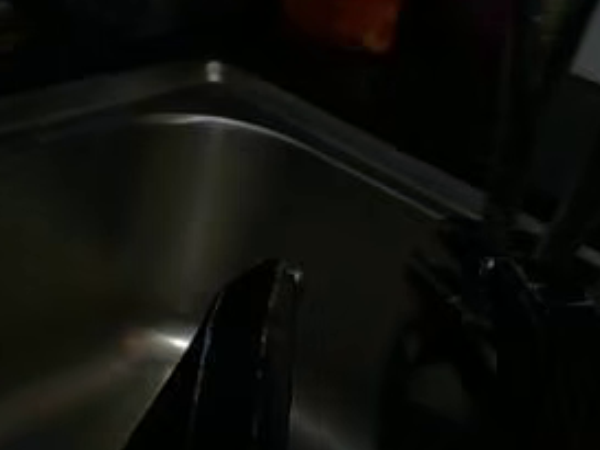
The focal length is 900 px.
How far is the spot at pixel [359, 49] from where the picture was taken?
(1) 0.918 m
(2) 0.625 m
(2)

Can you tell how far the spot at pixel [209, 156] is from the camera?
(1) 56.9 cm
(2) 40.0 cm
(1)

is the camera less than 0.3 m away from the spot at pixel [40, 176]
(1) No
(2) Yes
(1)

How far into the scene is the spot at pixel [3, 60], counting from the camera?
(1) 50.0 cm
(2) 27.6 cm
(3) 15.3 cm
(1)

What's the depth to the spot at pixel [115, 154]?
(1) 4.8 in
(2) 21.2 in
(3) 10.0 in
(2)

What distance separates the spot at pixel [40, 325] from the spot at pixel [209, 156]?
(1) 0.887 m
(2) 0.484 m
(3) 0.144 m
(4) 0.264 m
(3)

